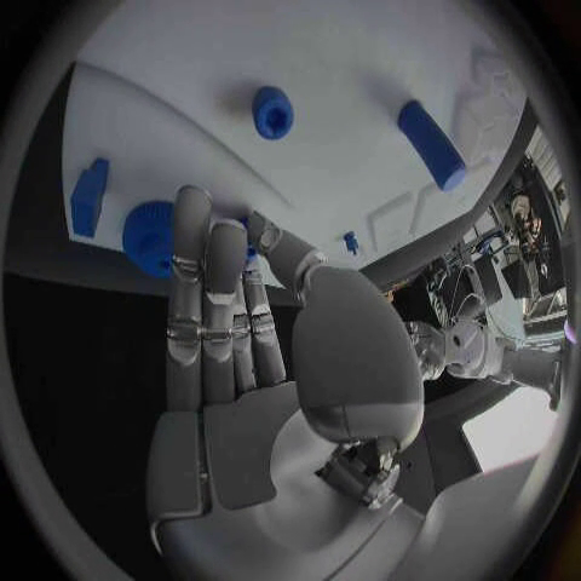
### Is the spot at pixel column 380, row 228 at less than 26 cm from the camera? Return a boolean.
true

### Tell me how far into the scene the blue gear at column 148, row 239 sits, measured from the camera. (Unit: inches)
3.1 in

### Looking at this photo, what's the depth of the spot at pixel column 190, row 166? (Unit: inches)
2.7 in

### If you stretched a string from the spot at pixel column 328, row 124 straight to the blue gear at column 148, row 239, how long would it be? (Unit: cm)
11.7 cm

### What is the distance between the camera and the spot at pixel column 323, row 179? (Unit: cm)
9.8 cm

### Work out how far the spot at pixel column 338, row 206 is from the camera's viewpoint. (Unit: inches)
5.0 in

